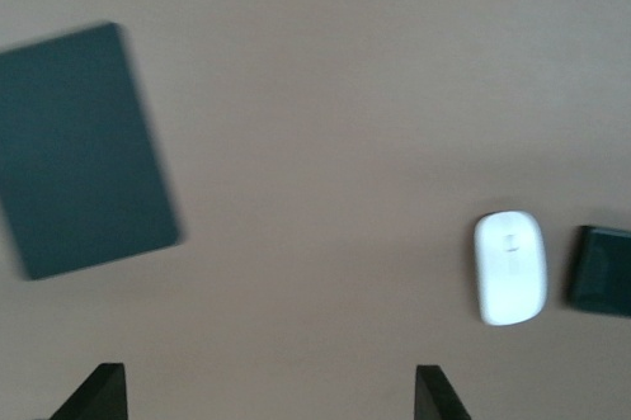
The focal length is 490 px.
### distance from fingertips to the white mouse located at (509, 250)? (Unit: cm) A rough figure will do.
35 cm

